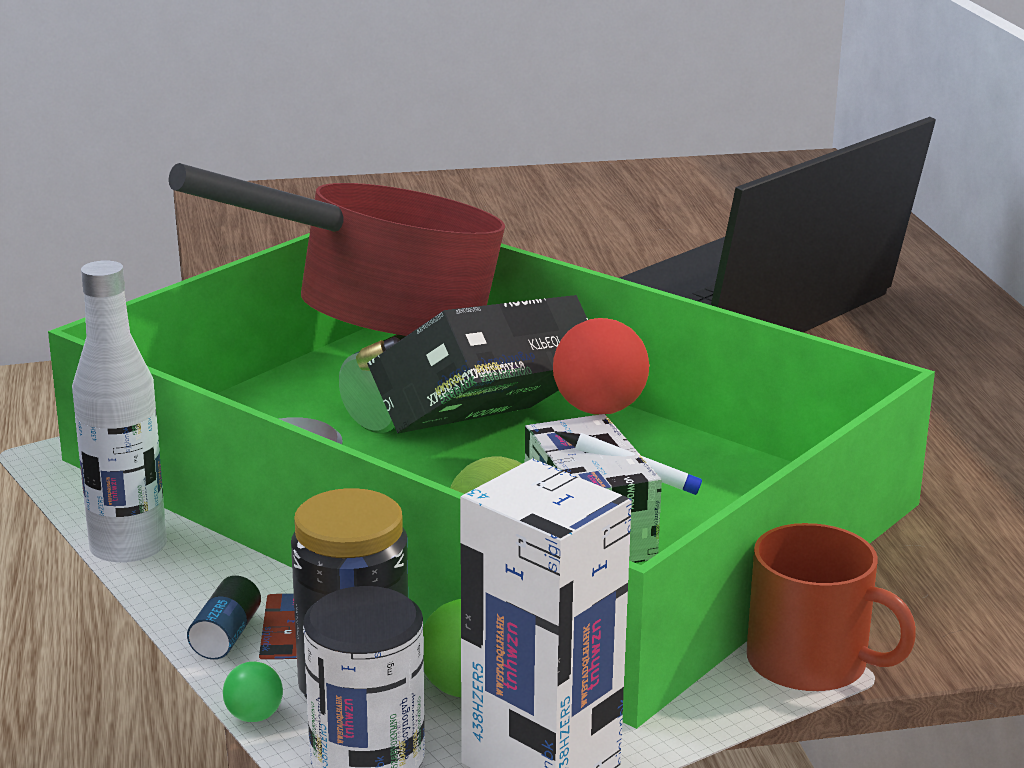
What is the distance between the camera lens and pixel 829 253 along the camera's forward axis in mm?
1759

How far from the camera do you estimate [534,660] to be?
3.538 ft

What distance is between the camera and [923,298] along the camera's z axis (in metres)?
1.884

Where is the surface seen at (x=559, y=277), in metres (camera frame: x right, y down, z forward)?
(0.043, -0.097, 1.636)

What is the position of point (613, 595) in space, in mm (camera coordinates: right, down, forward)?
(62, 128, 1090)

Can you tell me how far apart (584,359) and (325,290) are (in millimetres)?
257

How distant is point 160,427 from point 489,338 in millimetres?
273

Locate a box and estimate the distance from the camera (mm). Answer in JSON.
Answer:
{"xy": [543, 620], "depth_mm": 1061}

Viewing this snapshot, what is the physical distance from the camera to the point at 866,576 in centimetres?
121.1

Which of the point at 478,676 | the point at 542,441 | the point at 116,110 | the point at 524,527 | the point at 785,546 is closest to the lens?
the point at 524,527

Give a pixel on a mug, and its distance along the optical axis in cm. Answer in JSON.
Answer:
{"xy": [818, 616], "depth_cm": 121.0}

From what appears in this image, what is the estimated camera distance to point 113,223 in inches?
149.75

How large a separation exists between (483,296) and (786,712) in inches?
20.42

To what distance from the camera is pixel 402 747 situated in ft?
3.693

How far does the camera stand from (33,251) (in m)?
3.781

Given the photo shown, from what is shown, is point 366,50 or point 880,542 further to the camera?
point 366,50

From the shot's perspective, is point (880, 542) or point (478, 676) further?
point (880, 542)

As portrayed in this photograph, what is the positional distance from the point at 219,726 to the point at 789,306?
132.4 cm

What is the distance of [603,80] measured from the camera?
13.037 ft
